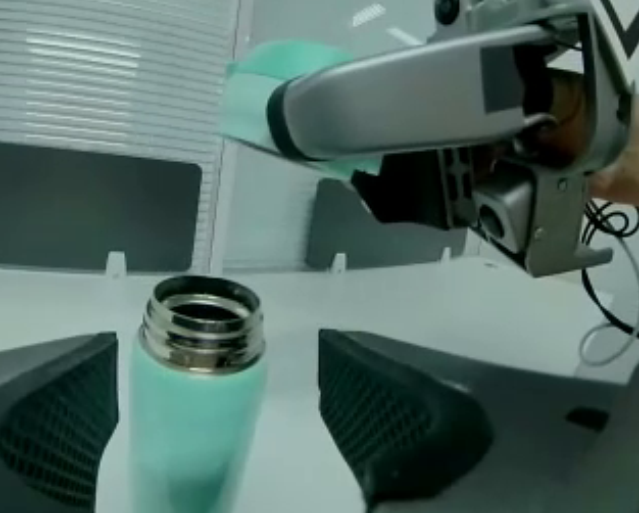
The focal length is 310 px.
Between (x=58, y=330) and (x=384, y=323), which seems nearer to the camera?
(x=58, y=330)

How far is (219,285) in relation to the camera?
0.456 feet

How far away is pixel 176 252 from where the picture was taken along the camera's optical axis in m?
0.614

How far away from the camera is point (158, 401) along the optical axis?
0.118 meters

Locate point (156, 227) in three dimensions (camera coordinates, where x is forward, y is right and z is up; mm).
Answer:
(569, -329, 50)

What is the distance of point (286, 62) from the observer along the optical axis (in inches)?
3.71

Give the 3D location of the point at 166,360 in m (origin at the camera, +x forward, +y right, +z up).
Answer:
(0.113, -0.058, -0.044)

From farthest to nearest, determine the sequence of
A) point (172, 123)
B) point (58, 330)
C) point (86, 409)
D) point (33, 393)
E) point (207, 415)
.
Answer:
point (172, 123) → point (58, 330) → point (207, 415) → point (86, 409) → point (33, 393)

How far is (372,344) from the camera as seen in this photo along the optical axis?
8.8 cm

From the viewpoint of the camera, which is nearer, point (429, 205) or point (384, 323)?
point (429, 205)

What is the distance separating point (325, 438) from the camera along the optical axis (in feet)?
1.075

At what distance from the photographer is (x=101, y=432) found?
0.239 feet

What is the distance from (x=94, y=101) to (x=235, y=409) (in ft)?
2.025

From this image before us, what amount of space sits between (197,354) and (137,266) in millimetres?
563

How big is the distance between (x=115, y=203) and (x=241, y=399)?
0.540 metres

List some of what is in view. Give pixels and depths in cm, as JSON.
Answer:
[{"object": "teal bottle", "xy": [188, 456], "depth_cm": 12.8}, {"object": "lid", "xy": [250, 105], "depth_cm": 9.5}]

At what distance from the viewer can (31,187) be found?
1.283 ft

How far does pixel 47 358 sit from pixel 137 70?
64.4cm
